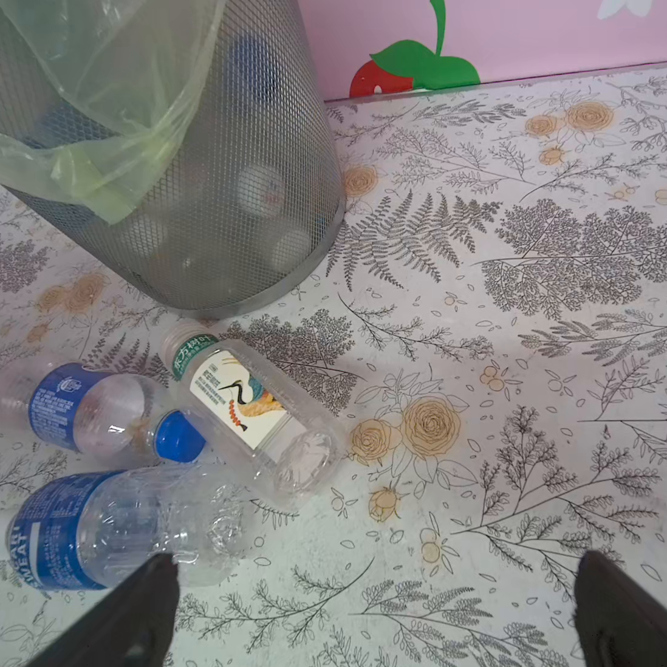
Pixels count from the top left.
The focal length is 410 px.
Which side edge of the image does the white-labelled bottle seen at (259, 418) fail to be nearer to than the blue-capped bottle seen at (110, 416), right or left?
Left
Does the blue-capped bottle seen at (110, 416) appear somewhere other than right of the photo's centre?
Yes
